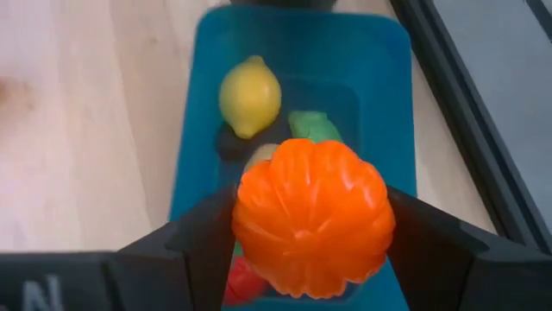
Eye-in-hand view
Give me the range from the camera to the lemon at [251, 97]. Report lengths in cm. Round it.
18 centimeters.
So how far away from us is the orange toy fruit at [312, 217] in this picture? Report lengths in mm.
75 millimeters.
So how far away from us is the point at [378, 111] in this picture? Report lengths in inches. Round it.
8 inches.
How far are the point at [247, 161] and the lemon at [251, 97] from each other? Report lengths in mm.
47 millimeters.
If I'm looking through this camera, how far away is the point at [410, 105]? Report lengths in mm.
159 millimeters.
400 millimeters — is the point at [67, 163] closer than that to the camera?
Yes.
